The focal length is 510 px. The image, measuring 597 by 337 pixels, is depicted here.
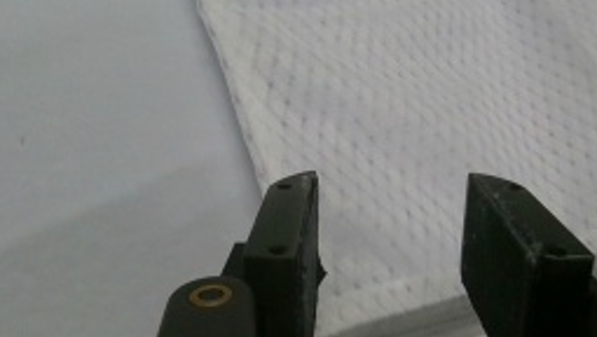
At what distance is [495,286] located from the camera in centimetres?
8.4

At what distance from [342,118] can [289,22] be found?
0.041m

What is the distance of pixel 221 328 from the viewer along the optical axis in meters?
0.065

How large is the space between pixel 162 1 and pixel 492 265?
13.7cm

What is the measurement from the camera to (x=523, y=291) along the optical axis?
0.074 m

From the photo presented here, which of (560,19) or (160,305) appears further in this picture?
(560,19)

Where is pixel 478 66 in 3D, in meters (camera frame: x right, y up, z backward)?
(0.071, 0.040, -0.197)

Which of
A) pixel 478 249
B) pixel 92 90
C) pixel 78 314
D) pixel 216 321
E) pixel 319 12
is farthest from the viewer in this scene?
pixel 319 12

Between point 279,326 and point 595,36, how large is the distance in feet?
0.715

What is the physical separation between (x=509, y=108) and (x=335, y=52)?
0.230 ft

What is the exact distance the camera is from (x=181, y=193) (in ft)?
0.471

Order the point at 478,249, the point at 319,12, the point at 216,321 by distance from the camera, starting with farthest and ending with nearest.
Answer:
the point at 319,12, the point at 478,249, the point at 216,321

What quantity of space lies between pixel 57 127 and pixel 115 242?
37 millimetres

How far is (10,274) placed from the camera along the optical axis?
124mm

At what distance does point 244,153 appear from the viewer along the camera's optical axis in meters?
0.154

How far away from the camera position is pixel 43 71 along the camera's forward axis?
0.152 metres

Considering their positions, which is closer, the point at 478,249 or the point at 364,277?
the point at 478,249

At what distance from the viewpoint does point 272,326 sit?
0.248 feet

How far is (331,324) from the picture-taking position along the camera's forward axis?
13.3cm

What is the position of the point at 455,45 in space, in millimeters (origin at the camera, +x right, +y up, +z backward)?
(62, 48, -199)

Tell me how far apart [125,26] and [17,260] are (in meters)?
0.078

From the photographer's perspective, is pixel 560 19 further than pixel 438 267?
Yes

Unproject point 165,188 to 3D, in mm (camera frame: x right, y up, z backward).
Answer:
(-36, -6, -143)
